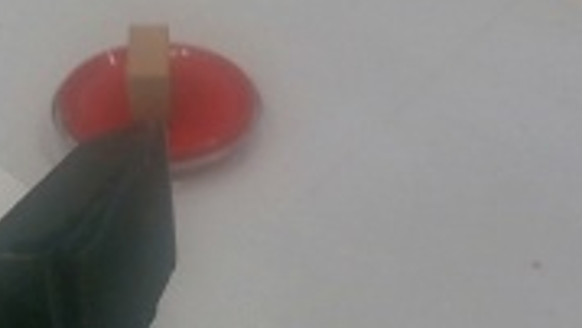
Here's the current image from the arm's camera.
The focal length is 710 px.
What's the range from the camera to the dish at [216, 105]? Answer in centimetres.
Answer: 28.4 cm
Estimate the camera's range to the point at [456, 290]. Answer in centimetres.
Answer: 23.8 cm
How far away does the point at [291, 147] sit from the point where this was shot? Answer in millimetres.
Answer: 288 mm
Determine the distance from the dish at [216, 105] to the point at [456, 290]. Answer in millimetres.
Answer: 118 mm
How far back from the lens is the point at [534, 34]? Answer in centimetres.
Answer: 37.8 cm
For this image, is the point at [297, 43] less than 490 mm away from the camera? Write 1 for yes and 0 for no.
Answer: 1
